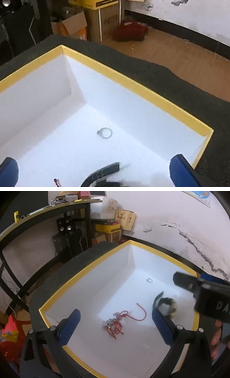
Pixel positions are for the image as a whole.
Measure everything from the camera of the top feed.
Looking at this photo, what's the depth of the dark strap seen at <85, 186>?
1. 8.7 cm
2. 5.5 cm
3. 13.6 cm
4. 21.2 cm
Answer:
4
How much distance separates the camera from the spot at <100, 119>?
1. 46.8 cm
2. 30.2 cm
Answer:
2
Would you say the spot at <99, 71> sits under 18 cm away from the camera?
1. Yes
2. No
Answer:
2
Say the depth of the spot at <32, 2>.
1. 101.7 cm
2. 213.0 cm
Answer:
1
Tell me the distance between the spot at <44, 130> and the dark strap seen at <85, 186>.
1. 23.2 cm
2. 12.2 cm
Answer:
2
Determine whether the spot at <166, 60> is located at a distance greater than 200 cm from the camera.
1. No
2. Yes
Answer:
1
